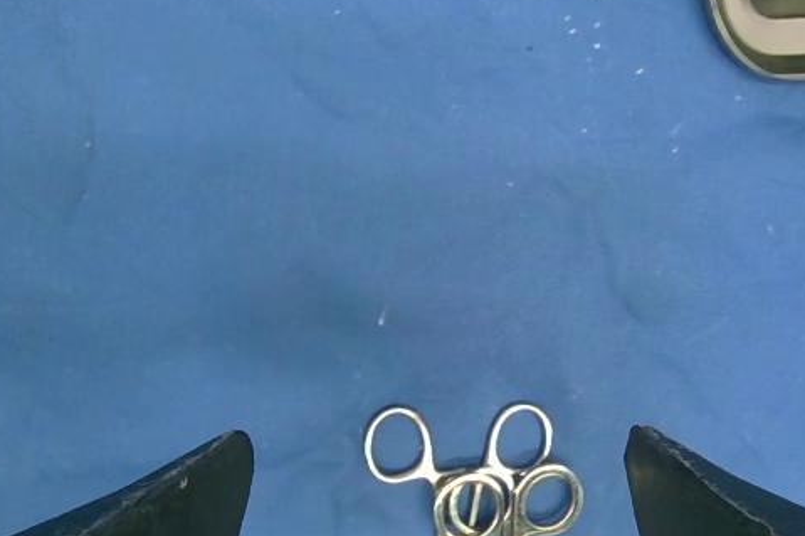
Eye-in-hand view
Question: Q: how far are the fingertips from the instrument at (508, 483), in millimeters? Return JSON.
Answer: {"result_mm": 108}

